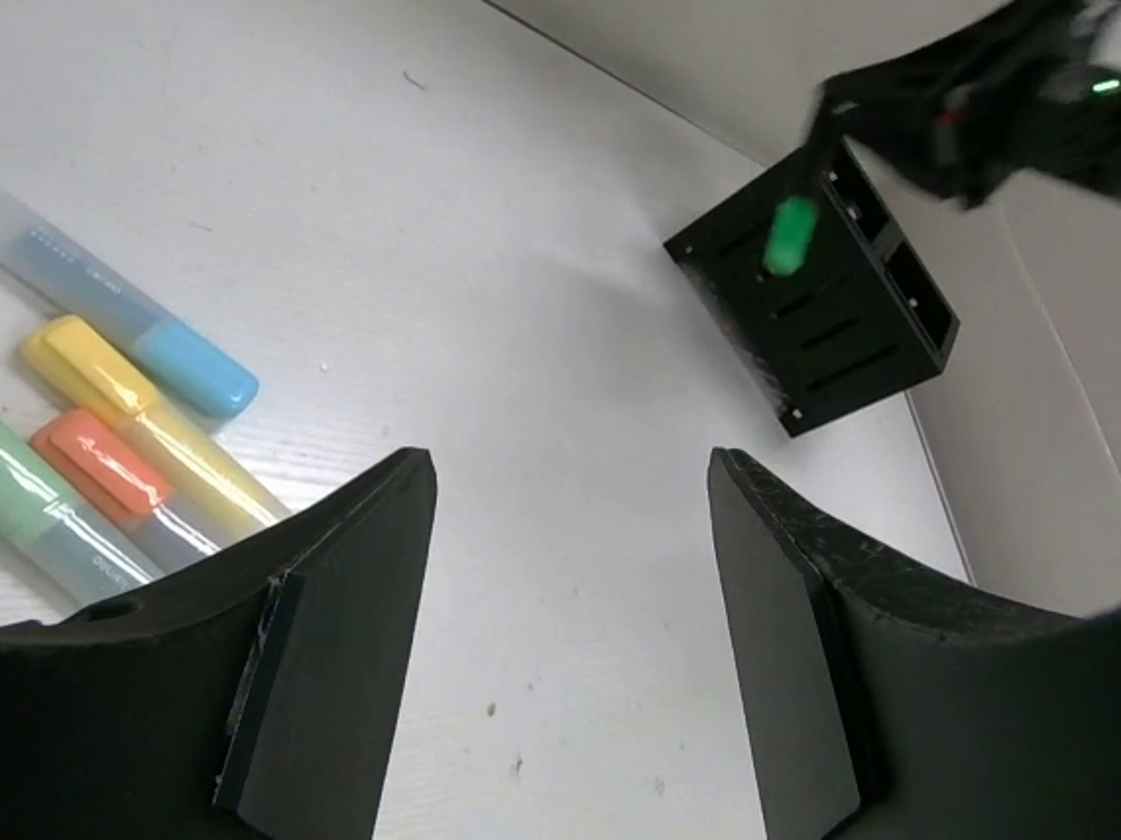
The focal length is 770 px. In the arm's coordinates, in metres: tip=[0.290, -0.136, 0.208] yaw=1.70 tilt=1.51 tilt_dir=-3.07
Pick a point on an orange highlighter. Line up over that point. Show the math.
Orange highlighter: at (79, 447)
Going straight down, the gripper lands at: (215, 665)
Gap right in the image ≈ -0.067 m
Gap up in the image ≈ 0.058 m
Image right, in the arm's axes = (cos(yaw), sin(yaw)) = (cos(1.70), sin(1.70)) = (-0.129, 0.992)
Image up, in the arm's axes = (-sin(yaw), cos(yaw)) = (-0.992, -0.129)
Move = gap right × image right + gap up × image up = -0.067 × (-0.129, 0.992) + 0.058 × (-0.992, -0.129) = (-0.049, -0.074) m
Goal = tip + move = (0.290, -0.136) + (-0.049, -0.074) = (0.241, -0.210) m
Distance to move = √((-0.049)² + (-0.074)²) = 0.089 m
Already lined up (within 0.02 m)? 0.089 ≥ 0.02, so no
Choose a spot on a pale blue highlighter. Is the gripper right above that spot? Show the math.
Pale blue highlighter: at (6, 229)
Going straight down, the gripper lands at: (215, 665)
Gap right in the image ≈ -0.117 m
Gap up in the image ≈ 0.134 m
Image right, in the arm's axes = (cos(yaw), sin(yaw)) = (cos(1.70), sin(1.70)) = (-0.129, 0.992)
Image up, in the arm's axes = (-sin(yaw), cos(yaw)) = (-0.992, -0.129)
Move = gap right × image right + gap up × image up = -0.117 × (-0.129, 0.992) + 0.134 × (-0.992, -0.129) = (-0.118, -0.133) m
Goal = tip + move = (0.290, -0.136) + (-0.118, -0.133) = (0.172, -0.269) m
Distance to move = √((-0.118)² + (-0.133)²) = 0.178 m
Lined up (within 0.02 m)? 0.178 ≥ 0.02, so no
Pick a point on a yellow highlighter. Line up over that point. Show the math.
Yellow highlighter: at (67, 353)
Going straight down, the gripper lands at: (215, 665)
Gap right in the image ≈ -0.082 m
Gap up in the image ≈ 0.090 m
Image right, in the arm's axes = (cos(yaw), sin(yaw)) = (cos(1.70), sin(1.70)) = (-0.129, 0.992)
Image up, in the arm's axes = (-sin(yaw), cos(yaw)) = (-0.992, -0.129)
Move = gap right × image right + gap up × image up = -0.082 × (-0.129, 0.992) + 0.090 × (-0.992, -0.129) = (-0.079, -0.093) m
Goal = tip + move = (0.290, -0.136) + (-0.079, -0.093) = (0.211, -0.229) m
Distance to move = √((-0.079)² + (-0.093)²) = 0.122 m
Already lined up (within 0.02 m)? 0.122 ≥ 0.02, so no
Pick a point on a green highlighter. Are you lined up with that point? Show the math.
Green highlighter: at (28, 504)
Going straight down, the gripper lands at: (215, 665)
Gap right in the image ≈ -0.074 m
Gap up in the image ≈ 0.035 m
Image right, in the arm's axes = (cos(yaw), sin(yaw)) = (cos(1.70), sin(1.70)) = (-0.129, 0.992)
Image up, in the arm's axes = (-sin(yaw), cos(yaw)) = (-0.992, -0.129)
Move = gap right × image right + gap up × image up = -0.074 × (-0.129, 0.992) + 0.035 × (-0.992, -0.129) = (-0.025, -0.078) m
Goal = tip + move = (0.290, -0.136) + (-0.025, -0.078) = (0.265, -0.214) m
Distance to move = √((-0.025)² + (-0.078)²) = 0.082 m
Lined up (within 0.02 m)? 0.082 ≥ 0.02, so no
